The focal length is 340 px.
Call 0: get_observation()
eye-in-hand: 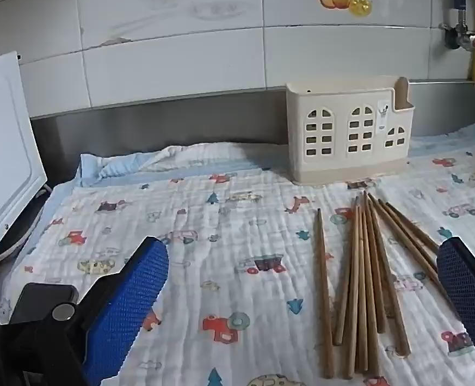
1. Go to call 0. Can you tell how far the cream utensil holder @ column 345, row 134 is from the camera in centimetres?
Looks like 45.0 cm.
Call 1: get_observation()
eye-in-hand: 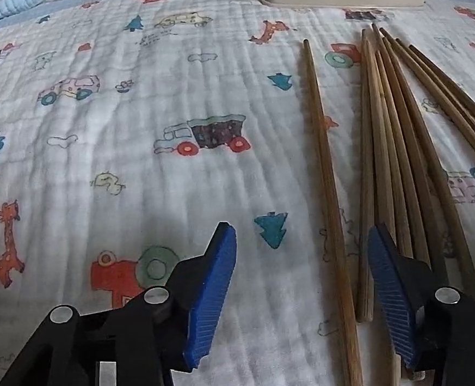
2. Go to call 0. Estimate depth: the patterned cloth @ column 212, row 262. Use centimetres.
37.2 cm from the camera.
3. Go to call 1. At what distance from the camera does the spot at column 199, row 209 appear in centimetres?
It's 16.3 cm away.
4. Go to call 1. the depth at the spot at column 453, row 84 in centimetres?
20.5 cm.
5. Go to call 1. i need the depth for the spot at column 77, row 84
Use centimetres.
21.7 cm, roughly.
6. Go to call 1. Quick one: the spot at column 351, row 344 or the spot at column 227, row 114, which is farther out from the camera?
I think the spot at column 227, row 114.
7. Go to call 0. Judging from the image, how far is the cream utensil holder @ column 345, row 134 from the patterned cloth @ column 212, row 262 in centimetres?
Roughly 25.4 cm.
